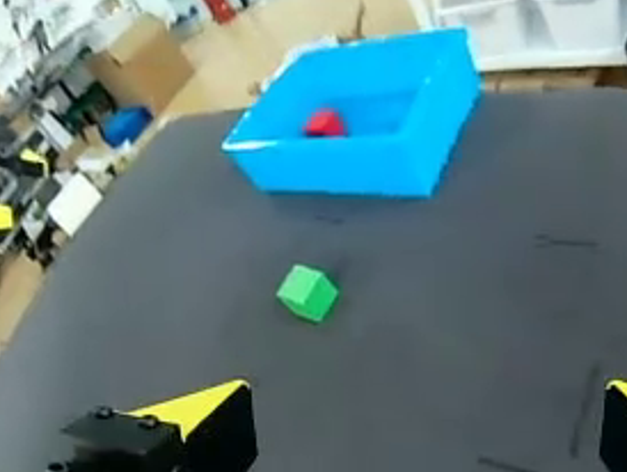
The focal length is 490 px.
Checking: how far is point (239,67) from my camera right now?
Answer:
About 3.02 metres
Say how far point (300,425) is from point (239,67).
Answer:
About 2.99 metres
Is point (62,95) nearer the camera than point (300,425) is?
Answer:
Nope
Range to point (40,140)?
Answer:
About 3.49 metres
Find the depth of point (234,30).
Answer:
About 3.71 metres
